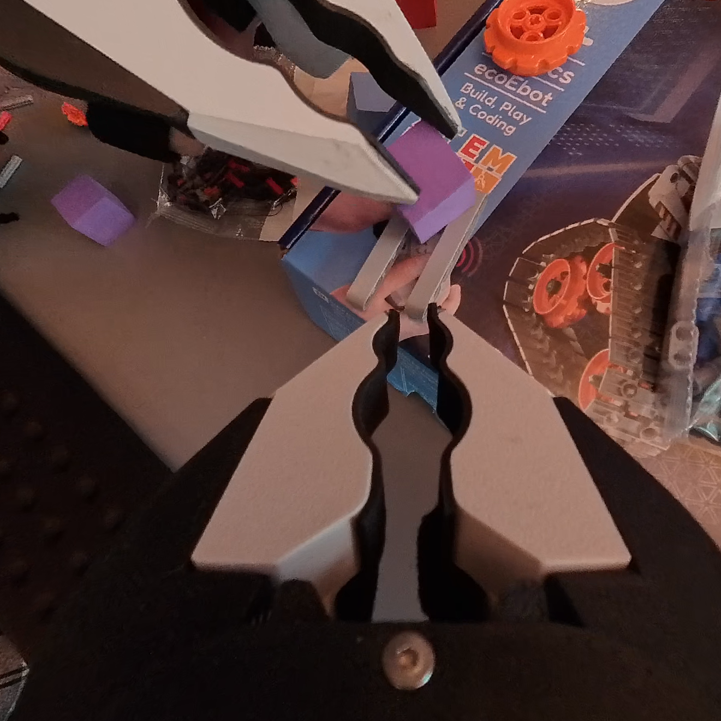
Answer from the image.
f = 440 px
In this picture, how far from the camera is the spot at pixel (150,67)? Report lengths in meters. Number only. 0.114
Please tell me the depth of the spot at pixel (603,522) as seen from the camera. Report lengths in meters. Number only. 0.065
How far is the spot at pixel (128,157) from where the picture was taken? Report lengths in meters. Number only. 0.301
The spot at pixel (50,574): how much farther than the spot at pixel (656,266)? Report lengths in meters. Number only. 0.079
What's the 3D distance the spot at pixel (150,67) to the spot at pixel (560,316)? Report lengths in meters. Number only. 0.138
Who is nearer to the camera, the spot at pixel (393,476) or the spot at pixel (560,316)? spot at pixel (560,316)
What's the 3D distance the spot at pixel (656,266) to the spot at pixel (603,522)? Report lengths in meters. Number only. 0.118
